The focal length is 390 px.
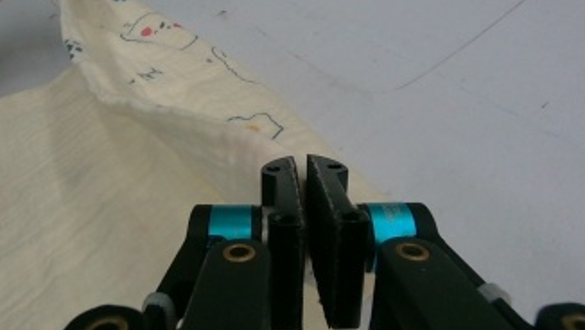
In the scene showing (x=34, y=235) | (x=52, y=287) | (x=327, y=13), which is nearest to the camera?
(x=52, y=287)

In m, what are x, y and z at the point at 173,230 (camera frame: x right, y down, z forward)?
(-0.059, 0.033, 0.189)

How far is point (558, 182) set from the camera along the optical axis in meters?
0.164

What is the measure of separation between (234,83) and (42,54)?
0.726ft

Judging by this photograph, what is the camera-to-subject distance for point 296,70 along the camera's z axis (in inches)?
9.57

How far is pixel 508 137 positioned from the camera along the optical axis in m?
0.182

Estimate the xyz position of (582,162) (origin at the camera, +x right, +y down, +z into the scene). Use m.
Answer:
(0.117, -0.001, 0.168)

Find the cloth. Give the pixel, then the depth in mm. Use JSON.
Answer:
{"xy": [60, 203], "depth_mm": 218}

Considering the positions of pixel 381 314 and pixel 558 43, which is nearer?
pixel 381 314

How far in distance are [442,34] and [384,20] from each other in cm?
3.8

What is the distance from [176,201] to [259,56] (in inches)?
4.58

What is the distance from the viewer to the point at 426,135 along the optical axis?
192 millimetres

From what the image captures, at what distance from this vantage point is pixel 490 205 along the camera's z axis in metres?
0.164

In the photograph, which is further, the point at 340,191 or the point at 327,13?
the point at 327,13

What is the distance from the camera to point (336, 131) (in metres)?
0.206

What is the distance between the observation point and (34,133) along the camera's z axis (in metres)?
0.266

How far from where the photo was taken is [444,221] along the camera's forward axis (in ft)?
0.537

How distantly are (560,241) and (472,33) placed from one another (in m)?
0.129
